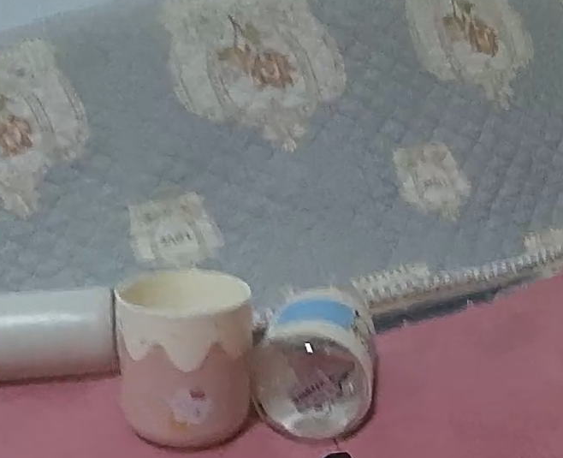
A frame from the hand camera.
<question>how far is it the grey quilted floral cover located at (x=254, y=146) to the point at (x=89, y=129)
(in mm) A rough figure will do. Spell it out.</question>
<answer>one hundred seventy-six millimetres</answer>
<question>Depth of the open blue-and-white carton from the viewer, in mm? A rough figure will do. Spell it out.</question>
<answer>no open blue-and-white carton in view</answer>
<question>Tell me the distance between the camera and the pink cup. (in mm) A rough figure will do. Spell it out.</question>
<answer>two hundred seventy-nine millimetres</answer>
<question>Less than 200 millimetres between the lens and the point at (x=302, y=265)? (Y/N)</question>
<answer>N</answer>
